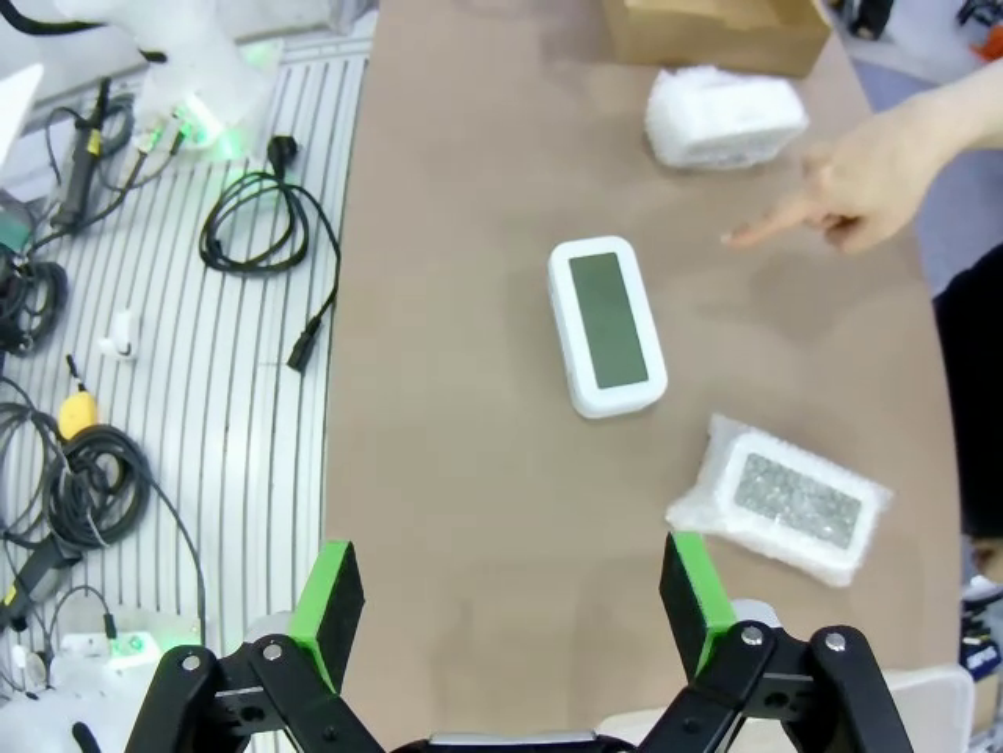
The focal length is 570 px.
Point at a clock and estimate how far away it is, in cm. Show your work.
Position in the image: (605, 325)
Edge pixels: (588, 238), (625, 413)
Size in pixels = sqrt((625 - 588)**2 + (413 - 238)**2) = 179 px
Physical size ~ 14.1 cm
Distance from the camera = focal length * physical size / size in pixels = 570 * 14.1 / 179 = 44.9 cm
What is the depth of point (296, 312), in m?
0.62
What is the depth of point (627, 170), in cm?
50.8
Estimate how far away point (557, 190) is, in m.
0.50
